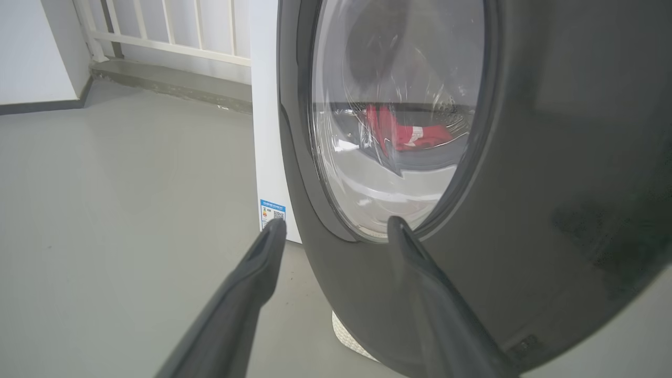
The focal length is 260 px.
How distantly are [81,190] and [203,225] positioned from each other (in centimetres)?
43.1

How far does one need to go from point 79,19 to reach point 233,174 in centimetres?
137.1

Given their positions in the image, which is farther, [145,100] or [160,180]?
[145,100]

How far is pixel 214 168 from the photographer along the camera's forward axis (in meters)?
0.923

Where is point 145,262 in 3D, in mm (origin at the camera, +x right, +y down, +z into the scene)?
(-447, 186, 587)

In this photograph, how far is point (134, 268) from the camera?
0.571 meters

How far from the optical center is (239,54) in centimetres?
123.8

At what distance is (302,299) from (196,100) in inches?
47.94

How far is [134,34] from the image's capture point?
1332mm

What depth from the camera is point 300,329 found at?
1.673 ft

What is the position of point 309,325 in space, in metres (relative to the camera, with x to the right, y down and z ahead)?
(-0.053, 0.292, 0.519)

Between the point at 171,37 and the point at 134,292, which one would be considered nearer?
the point at 134,292

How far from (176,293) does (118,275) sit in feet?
0.481

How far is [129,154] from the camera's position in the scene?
93.9 centimetres

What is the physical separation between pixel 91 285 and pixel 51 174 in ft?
1.828

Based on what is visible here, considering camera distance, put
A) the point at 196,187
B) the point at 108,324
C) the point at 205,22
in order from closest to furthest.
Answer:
the point at 108,324, the point at 196,187, the point at 205,22

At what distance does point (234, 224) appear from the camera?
72.1 centimetres

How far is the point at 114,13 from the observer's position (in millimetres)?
1278

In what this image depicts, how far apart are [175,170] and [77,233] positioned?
325 mm

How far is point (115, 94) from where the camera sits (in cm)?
138.4

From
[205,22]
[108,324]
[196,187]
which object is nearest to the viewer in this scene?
[108,324]

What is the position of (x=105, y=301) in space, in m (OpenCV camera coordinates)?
(-0.473, 0.242, 0.502)

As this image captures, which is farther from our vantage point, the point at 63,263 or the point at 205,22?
the point at 205,22
